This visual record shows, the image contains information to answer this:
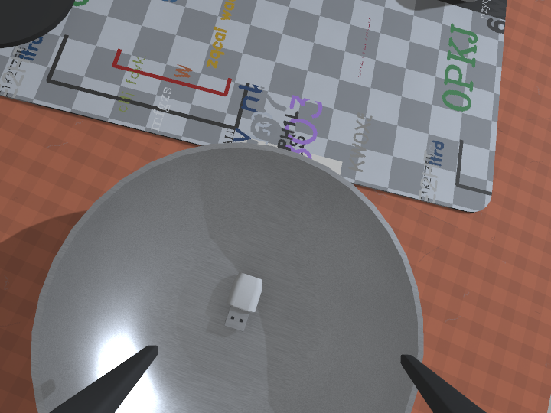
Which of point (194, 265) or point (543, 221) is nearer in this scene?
point (194, 265)

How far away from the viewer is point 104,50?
0.241m

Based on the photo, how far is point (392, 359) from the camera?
0.618 ft

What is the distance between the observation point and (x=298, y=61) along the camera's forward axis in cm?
25.8

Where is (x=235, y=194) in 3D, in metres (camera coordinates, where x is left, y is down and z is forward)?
(0.025, -0.007, 0.214)

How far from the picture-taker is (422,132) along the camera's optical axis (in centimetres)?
25.9

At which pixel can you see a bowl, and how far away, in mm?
(185, 274), 215 mm

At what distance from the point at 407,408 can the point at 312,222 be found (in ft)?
0.354

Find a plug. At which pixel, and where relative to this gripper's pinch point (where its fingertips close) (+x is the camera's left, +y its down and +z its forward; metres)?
(242, 300), offset (0.020, -0.004, 0.068)

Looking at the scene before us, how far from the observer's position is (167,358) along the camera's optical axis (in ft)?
0.669

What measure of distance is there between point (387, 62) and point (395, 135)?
60 millimetres

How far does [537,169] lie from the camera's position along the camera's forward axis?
267 millimetres

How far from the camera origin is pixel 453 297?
9.38 inches

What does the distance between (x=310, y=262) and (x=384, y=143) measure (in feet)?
0.340

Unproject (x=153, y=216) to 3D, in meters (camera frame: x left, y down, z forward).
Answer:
(0.070, 0.006, 0.202)

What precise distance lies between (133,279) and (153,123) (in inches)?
4.06

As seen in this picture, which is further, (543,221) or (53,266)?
(543,221)

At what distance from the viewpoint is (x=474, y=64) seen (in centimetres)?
27.7
